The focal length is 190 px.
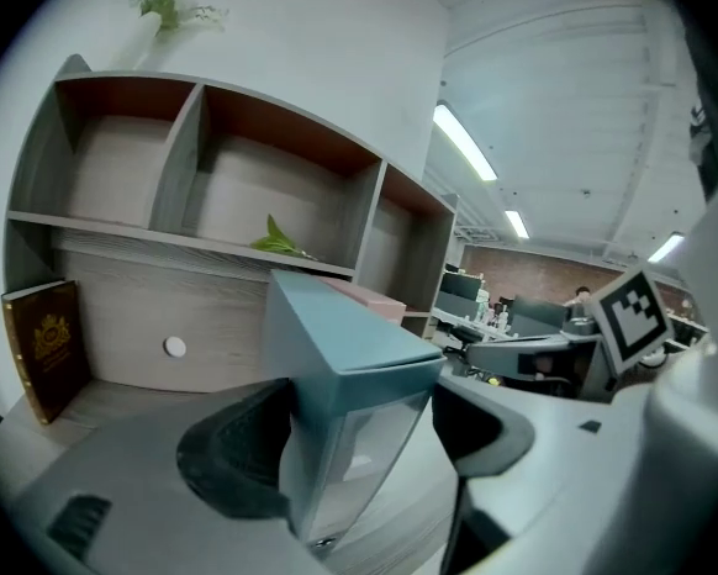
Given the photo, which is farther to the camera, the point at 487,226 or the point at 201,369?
the point at 487,226

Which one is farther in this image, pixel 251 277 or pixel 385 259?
pixel 385 259

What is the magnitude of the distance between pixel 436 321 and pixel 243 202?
9.766 ft

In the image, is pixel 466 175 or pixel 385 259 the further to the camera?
pixel 466 175

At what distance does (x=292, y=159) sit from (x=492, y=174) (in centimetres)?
226.0

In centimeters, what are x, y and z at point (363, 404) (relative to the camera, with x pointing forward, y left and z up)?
(7.4, -0.2, -5.2)

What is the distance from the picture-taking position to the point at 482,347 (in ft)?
0.523

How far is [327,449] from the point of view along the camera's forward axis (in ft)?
0.232

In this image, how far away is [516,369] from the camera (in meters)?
0.127

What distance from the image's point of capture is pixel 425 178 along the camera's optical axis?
266.2 centimetres

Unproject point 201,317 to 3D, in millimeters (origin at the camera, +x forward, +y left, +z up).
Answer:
(297, 307, -59)

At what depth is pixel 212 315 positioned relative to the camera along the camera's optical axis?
30.8cm

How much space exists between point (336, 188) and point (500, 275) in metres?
5.257

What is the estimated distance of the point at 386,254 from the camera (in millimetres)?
506

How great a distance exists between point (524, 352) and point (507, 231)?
4851 millimetres

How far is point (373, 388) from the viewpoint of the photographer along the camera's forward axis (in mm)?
74

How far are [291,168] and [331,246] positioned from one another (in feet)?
0.596

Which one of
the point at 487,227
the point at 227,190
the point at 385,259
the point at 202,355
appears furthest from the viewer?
the point at 487,227

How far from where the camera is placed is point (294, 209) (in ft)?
1.149

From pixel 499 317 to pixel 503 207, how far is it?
223.4 cm

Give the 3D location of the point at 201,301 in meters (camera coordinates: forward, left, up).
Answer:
(0.292, 0.300, -0.027)

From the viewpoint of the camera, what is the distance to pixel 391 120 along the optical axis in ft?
1.362

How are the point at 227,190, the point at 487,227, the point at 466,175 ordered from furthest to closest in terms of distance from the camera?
the point at 487,227 > the point at 466,175 > the point at 227,190
